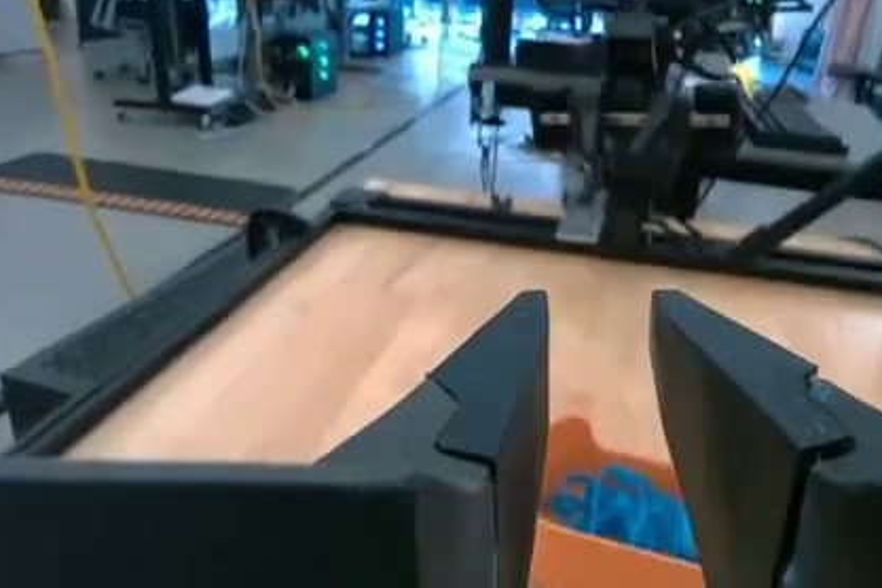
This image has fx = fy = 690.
remaining end effector advance to the orange basket near (x=567, y=555)?
[A] 33.3 cm
[B] 61.4 cm
[C] 18.1 cm
C

What vertical jog, in the gripper's frame, puts the fingertips in line with the orange basket near (x=567, y=555)?
[A] 23.7 cm down
[B] 23.7 cm up
A

